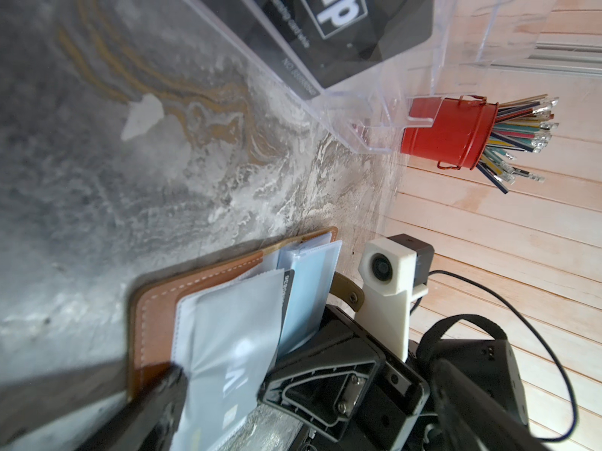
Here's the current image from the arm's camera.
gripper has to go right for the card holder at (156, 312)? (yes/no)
no

